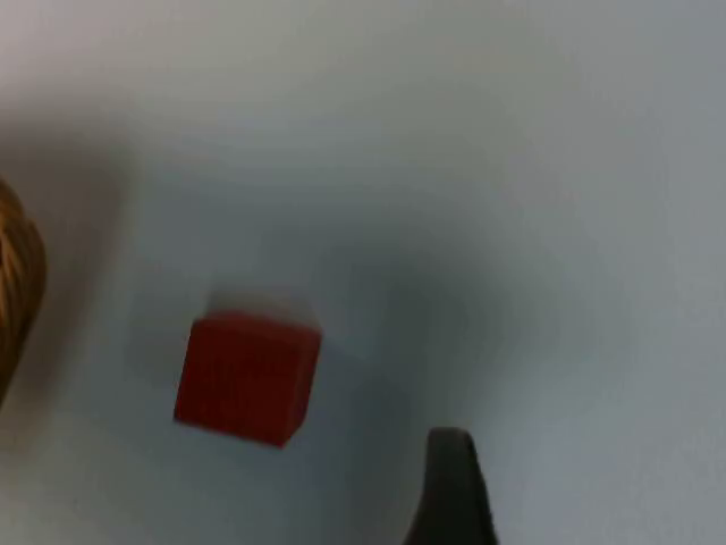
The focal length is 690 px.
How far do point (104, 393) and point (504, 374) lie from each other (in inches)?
7.72

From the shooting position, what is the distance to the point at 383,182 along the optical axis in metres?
0.32

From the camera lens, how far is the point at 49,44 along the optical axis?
0.35 metres

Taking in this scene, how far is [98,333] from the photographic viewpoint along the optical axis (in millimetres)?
346

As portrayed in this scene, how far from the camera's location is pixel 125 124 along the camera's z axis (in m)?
0.34

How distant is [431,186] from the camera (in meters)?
0.32

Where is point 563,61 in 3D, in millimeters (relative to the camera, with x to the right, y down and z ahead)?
(90, -103, 311)

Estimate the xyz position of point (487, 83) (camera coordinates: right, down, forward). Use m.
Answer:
(0.057, -0.095, 0.316)

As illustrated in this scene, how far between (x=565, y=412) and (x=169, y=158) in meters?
0.22

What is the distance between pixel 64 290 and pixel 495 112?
0.23 meters

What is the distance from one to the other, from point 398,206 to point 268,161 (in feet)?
0.22

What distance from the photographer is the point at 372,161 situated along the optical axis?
1.064 feet

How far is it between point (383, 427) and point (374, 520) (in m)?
0.04

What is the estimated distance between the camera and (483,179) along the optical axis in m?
0.32

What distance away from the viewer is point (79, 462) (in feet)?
1.15

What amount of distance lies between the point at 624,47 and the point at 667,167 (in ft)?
0.18

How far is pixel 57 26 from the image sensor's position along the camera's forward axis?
0.35 meters

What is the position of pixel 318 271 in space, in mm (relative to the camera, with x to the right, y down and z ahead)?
(-21, -10, 329)
